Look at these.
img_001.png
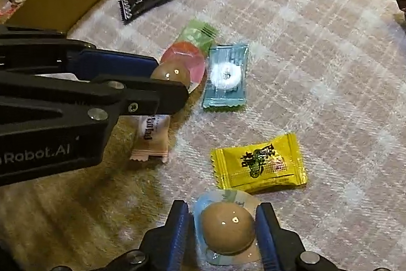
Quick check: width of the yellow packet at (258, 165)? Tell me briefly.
I'd put it at 1.0in.
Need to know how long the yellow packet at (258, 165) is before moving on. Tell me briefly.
Probably 1.9in.
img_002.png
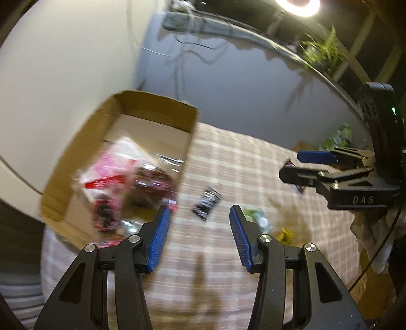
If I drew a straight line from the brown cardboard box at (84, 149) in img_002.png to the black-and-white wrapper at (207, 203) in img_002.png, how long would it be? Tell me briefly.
roughly 8.4in
